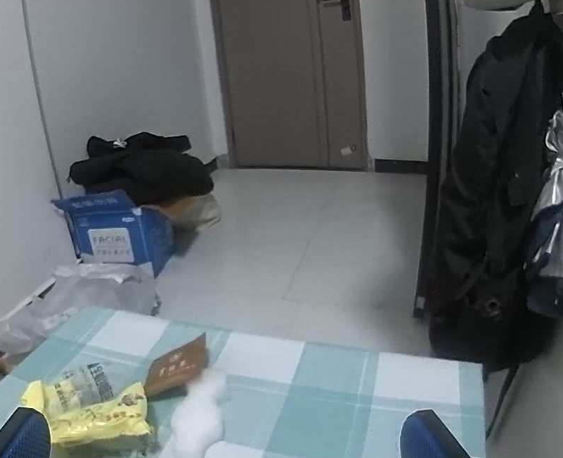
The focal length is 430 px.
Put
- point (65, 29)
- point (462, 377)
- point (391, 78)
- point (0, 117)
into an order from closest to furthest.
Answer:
point (462, 377) → point (0, 117) → point (65, 29) → point (391, 78)

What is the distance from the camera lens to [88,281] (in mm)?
1145

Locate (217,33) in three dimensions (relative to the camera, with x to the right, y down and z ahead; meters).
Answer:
(-0.344, -1.173, 2.379)

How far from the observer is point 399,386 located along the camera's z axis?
0.339 meters

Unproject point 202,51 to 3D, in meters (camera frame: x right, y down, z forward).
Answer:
(-0.441, -1.069, 2.410)

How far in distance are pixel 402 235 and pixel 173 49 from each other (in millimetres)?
1461

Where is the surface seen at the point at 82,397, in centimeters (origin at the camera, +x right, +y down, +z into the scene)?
(-16.3, 13.6, 31.0)

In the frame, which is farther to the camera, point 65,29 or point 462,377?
point 65,29

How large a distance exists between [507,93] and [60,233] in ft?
4.414

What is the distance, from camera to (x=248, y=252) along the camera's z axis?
5.164ft

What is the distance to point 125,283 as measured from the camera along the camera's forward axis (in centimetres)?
115.9

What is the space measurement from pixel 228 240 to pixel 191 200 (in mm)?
246

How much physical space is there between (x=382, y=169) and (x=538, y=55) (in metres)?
2.141

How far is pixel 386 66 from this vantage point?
226.3 cm

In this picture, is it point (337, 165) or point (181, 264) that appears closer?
point (181, 264)

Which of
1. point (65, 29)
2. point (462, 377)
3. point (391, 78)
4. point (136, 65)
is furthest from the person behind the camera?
point (391, 78)

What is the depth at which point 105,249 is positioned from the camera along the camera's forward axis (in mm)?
1376

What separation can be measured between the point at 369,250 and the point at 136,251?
814 mm

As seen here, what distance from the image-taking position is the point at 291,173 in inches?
98.42

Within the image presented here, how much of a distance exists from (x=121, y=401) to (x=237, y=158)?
2497 millimetres

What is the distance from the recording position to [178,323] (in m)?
0.436

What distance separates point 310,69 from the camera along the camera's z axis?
237.9 centimetres
